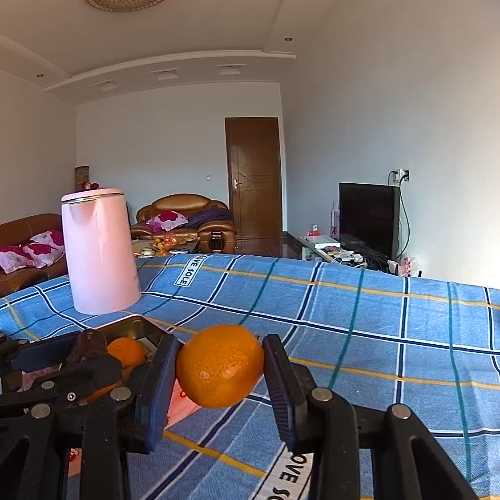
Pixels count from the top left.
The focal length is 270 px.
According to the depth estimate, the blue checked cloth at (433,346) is 0.270 meters from the camera.
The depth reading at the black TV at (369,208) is 1.565 meters.
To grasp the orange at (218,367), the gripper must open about 0.037 meters.
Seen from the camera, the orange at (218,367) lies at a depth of 0.102 meters.
